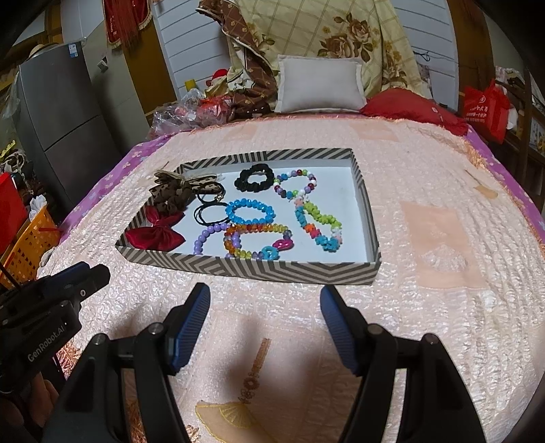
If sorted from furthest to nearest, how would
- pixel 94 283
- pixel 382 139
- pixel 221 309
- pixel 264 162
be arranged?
1. pixel 382 139
2. pixel 264 162
3. pixel 221 309
4. pixel 94 283

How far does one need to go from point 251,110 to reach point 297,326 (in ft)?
3.040

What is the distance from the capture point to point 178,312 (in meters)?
0.087

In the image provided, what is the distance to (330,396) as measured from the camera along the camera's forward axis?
0.117m

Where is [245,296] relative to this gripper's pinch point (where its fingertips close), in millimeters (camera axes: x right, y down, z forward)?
(-18, 27, 70)

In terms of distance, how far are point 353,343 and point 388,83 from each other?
1124 millimetres

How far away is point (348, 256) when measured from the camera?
0.675 ft

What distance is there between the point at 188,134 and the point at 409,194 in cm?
74.5

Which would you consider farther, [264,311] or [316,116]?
[316,116]

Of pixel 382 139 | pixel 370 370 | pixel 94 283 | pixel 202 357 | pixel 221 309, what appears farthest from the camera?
pixel 382 139

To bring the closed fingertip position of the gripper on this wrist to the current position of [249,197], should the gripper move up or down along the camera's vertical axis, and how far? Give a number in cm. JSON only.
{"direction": "up", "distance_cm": 9.0}

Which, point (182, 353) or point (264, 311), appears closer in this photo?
point (182, 353)

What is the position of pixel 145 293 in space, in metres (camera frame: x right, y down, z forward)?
(-0.147, 0.076, 0.224)

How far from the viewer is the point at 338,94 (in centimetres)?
70.6

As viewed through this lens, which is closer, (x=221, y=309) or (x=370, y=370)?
(x=370, y=370)

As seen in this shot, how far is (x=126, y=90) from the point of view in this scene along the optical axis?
1.068 m

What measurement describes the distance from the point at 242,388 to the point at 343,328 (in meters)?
0.116

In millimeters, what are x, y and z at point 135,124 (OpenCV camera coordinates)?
(-1031, -876, 1289)

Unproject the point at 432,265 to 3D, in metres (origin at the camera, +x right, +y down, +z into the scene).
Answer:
(0.185, 0.036, 0.171)

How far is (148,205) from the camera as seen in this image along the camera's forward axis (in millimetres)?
306

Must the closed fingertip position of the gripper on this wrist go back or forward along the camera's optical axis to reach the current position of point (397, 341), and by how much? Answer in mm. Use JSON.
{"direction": "back", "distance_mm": 63}

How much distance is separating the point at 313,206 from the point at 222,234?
0.123 m

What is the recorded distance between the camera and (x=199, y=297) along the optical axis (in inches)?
3.99

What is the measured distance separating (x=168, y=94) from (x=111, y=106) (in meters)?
0.672

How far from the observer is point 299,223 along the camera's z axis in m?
0.253

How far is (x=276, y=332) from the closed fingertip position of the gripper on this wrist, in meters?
0.065

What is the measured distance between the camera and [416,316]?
0.142 metres
